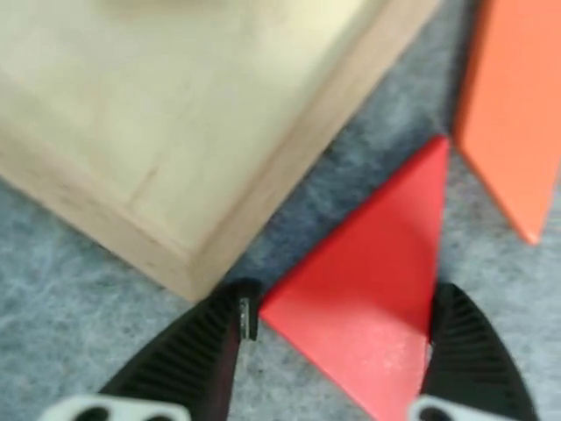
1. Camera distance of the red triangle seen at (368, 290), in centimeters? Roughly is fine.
10
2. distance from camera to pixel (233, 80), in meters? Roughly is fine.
0.10
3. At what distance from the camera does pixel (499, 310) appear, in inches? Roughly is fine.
5
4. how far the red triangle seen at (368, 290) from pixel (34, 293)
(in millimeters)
98
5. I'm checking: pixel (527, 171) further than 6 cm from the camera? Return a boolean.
true
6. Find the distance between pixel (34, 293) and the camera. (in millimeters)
118
